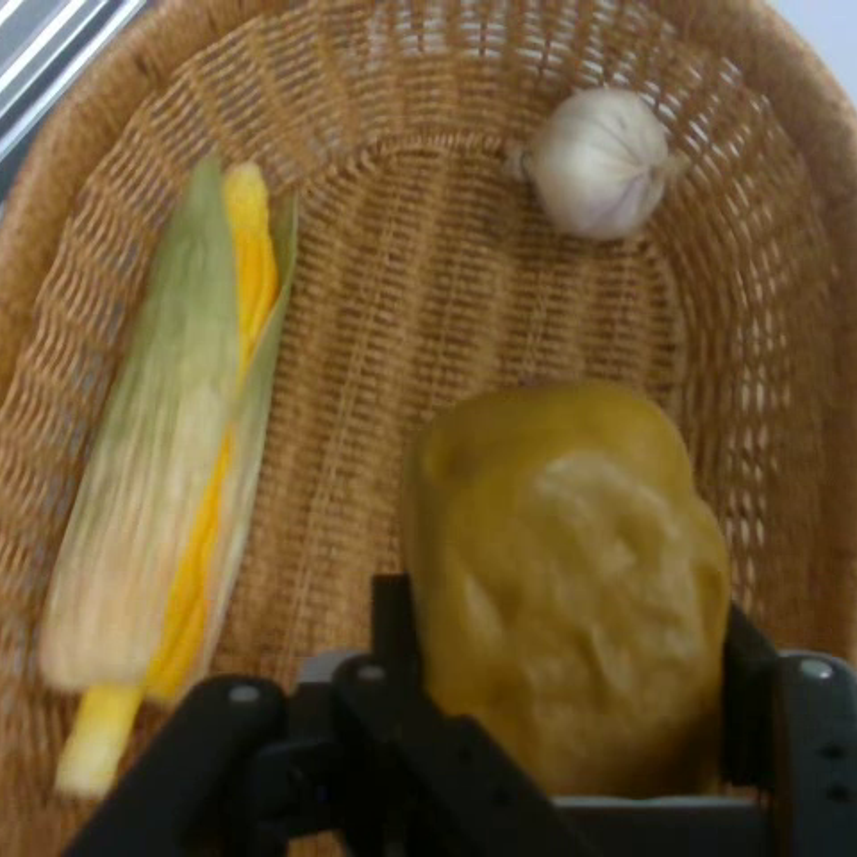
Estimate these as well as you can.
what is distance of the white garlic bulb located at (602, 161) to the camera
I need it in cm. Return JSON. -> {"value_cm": 34.0}
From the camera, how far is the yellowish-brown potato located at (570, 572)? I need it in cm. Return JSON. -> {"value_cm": 14.2}
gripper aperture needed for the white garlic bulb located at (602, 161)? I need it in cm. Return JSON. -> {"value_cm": 4.5}
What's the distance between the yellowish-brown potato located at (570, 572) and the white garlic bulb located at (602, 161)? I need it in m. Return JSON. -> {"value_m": 0.228}
